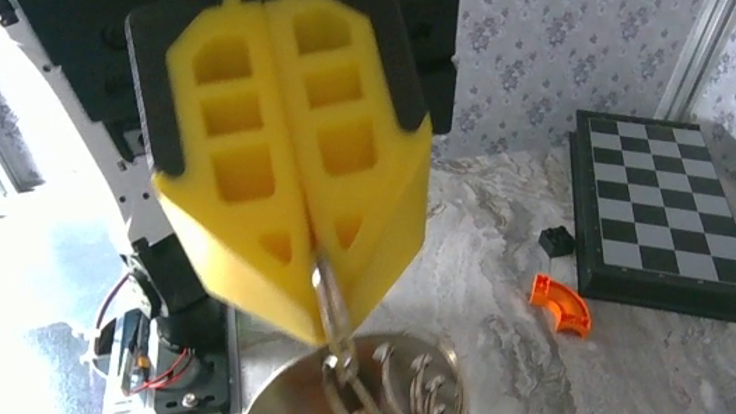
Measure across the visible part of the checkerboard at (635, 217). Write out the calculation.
True size ~ 19.0 cm
Opposite edges: (575, 220), (732, 213)
Size in pixels = sqrt((732 - 575)**2 + (220 - 213)**2) = 157 px
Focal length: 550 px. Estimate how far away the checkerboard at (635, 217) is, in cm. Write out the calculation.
Depth = focal length * true size / size in pixels = 550 * 19.0 / 157 = 66.6 cm
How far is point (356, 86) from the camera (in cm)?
10.3
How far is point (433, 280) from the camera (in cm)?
64.0
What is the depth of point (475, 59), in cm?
77.4
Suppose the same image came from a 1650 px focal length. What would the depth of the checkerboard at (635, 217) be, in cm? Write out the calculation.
Depth = focal length * true size / size in pixels = 1650 * 19.0 / 157 = 199.7 cm
